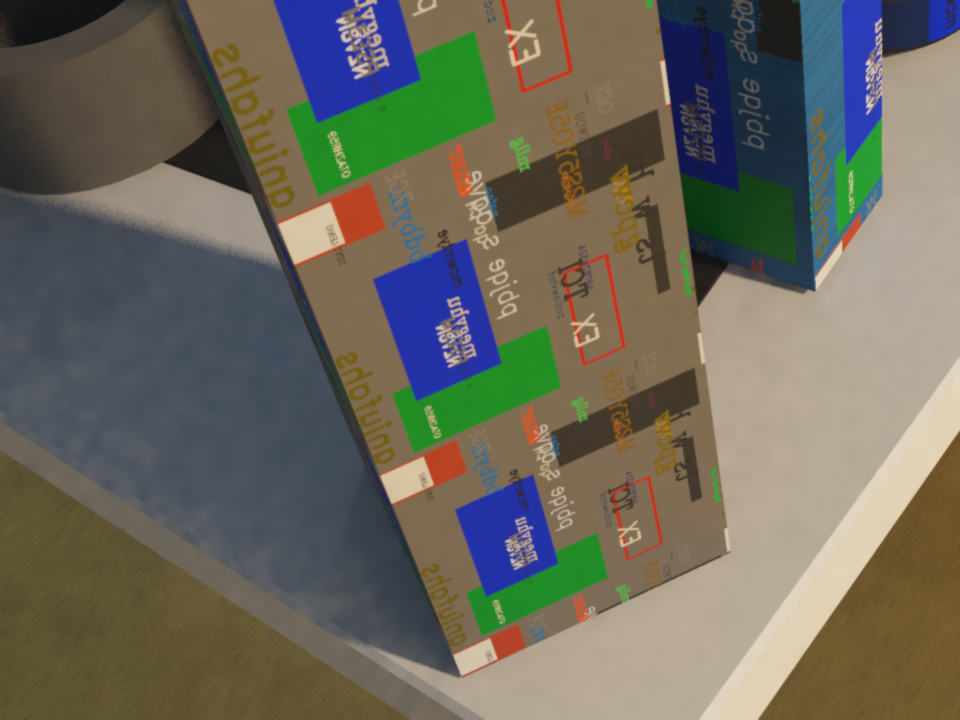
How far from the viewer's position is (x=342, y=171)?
0.25m

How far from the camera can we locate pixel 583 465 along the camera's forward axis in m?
0.33

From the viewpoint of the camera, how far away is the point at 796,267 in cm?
41.5

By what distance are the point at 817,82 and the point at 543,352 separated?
11.6cm

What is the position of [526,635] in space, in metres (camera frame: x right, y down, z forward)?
(0.011, 0.063, 0.363)

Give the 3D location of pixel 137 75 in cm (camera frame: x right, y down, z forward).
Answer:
(-10.4, -8.6, 48.2)

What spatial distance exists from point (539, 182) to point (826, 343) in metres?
0.16

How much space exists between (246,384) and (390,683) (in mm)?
101

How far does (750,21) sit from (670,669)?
5.80 inches

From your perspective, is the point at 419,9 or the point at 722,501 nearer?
the point at 419,9

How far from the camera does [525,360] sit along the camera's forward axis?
0.30m

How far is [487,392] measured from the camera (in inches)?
11.88

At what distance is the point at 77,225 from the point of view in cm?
49.6

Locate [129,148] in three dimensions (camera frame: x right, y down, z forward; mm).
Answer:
(-109, -66, 496)

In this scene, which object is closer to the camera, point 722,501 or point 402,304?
point 402,304

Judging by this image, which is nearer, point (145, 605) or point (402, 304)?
point (402, 304)

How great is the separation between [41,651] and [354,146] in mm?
1149

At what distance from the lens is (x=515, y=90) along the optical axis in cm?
25.5

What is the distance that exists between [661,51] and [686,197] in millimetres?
162

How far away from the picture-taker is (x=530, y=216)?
0.28 meters

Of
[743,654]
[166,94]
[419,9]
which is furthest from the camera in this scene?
[166,94]

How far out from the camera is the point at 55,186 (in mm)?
503

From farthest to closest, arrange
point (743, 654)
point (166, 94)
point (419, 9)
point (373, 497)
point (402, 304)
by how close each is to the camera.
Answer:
1. point (166, 94)
2. point (373, 497)
3. point (743, 654)
4. point (402, 304)
5. point (419, 9)
